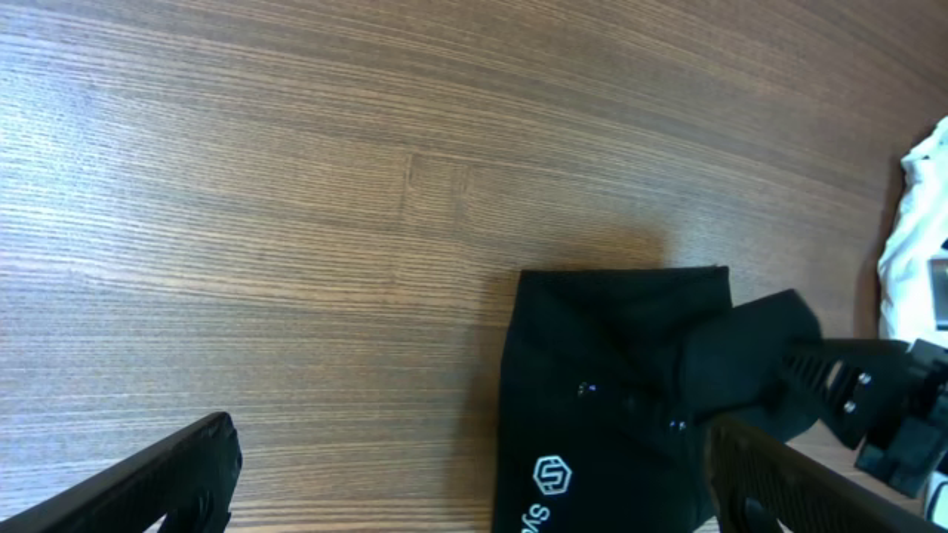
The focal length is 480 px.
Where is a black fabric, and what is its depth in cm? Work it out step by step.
Location: (637, 356)
Endpoints: (501, 399), (785, 399)
Apparent size = 785 - 501 = 284 px
True size: about 18.9 cm
Distance = focal length * true size / apparent size = 480 * 18.9 / 284 = 31.9 cm
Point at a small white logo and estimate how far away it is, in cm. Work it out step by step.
Location: (551, 471)
Endpoints: (552, 456), (552, 495)
Apparent size = 495 - 456 = 39 px
True size: about 2.5 cm
Distance = focal length * true size / apparent size = 480 * 2.5 / 39 = 30.8 cm
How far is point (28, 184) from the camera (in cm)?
23.2
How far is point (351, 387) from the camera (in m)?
0.296
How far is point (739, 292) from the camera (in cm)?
40.1
